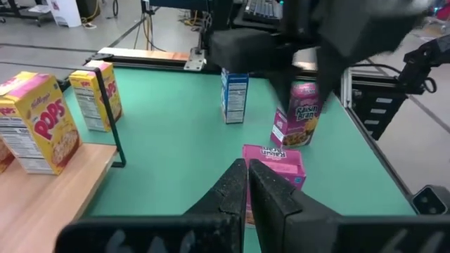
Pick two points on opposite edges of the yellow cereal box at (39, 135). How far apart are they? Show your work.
Actual size ≈ 13.2 cm
Endpoints: (15, 77), (56, 173)
Size in pixels = √((56 − 15)² + (173 − 77)²) = 104 px
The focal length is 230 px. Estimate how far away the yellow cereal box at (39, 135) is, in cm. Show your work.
Distance = focal length × actual size / size in pixels = 230 × 13.2 / 104 = 29.2 cm
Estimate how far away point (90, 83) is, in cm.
39.2
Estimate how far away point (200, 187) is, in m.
0.372
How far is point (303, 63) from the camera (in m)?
0.790
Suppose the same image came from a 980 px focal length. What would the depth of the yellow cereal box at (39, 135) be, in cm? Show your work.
Distance = focal length × actual size / size in pixels = 980 × 13.2 / 104 = 124.4 cm
